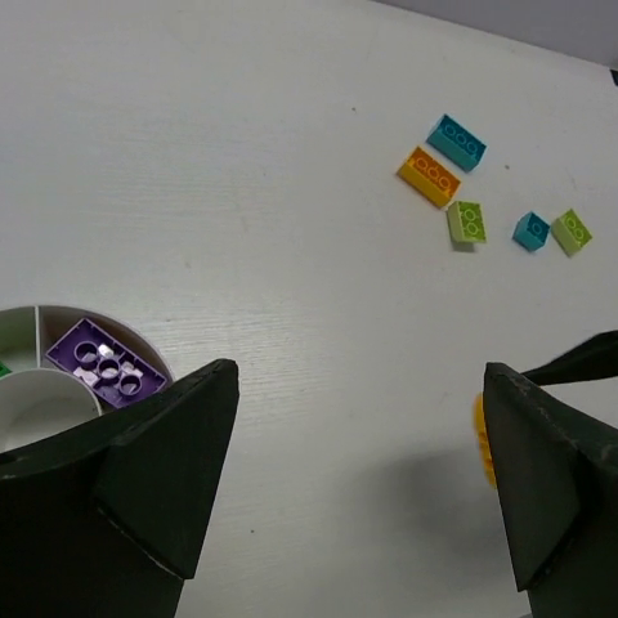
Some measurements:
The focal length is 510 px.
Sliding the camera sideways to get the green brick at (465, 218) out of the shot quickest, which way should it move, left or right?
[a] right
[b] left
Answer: [b] left
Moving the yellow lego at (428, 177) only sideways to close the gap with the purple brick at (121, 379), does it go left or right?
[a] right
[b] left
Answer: [b] left
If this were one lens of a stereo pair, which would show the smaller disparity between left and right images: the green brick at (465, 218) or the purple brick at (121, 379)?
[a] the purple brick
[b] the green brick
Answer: [b] the green brick
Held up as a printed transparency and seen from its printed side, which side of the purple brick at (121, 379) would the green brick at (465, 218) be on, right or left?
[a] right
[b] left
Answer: [a] right
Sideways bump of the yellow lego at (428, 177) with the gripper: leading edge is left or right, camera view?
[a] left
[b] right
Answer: [b] right
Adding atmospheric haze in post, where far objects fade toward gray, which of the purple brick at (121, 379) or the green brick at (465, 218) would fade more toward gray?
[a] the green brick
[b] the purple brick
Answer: [a] the green brick
